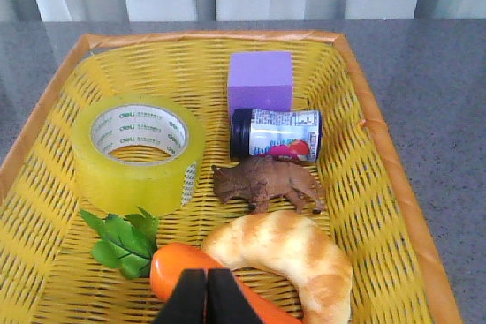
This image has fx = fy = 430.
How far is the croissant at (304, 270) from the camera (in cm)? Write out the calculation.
True span ≈ 9.8 cm
Edge pixels: (235, 219), (350, 305)
Apparent span = √((350 − 235)² + (305 − 219)²) = 144 px
Depth = focal length × true span / apparent span = 430 × 9.8 / 144 = 29.3 cm
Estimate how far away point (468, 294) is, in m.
0.316
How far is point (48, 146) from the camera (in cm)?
35.8
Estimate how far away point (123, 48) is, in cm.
46.1
